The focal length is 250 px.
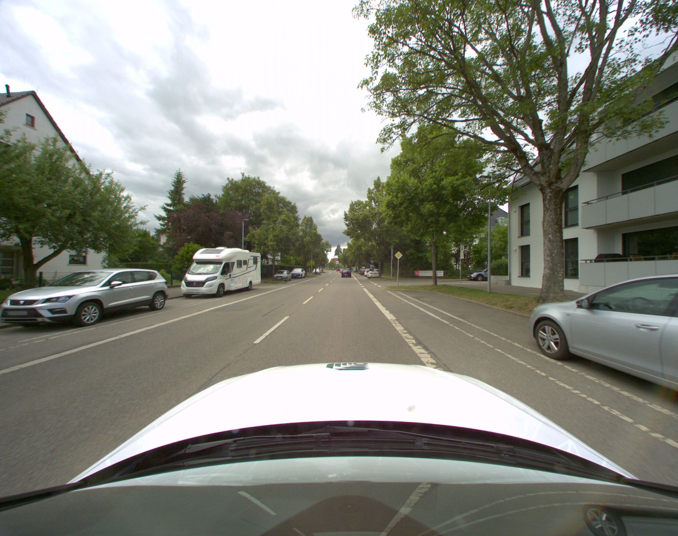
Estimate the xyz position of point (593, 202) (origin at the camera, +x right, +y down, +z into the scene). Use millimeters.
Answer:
(12510, -3173, 12697)

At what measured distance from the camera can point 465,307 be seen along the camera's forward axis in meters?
9.59

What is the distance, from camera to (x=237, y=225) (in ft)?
97.5

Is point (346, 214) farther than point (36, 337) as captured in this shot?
Yes

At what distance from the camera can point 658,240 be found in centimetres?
1250

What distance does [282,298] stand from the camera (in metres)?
13.4

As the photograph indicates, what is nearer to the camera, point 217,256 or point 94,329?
point 94,329

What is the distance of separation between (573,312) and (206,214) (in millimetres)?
32171

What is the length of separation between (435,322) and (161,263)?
34304 mm

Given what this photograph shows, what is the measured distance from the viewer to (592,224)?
39.8 ft

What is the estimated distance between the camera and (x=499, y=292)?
13.5 m

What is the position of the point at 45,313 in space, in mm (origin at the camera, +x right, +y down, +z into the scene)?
(-7516, 1179, 6399)

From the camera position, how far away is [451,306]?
9967 millimetres

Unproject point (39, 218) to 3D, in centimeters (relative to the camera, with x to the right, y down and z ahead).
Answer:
(-1285, -202, 1072)

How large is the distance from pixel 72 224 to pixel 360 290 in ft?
50.8

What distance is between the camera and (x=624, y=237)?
39.6ft

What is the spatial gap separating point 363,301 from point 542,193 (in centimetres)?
769

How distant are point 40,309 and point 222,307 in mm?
4815

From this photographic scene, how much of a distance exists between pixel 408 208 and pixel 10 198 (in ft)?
59.5

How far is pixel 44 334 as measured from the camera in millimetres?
6292

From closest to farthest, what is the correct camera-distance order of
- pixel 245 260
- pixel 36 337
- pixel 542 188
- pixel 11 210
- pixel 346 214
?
pixel 36 337 → pixel 542 188 → pixel 11 210 → pixel 245 260 → pixel 346 214

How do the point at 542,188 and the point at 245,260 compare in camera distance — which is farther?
the point at 245,260

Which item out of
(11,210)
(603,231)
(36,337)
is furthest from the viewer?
(603,231)
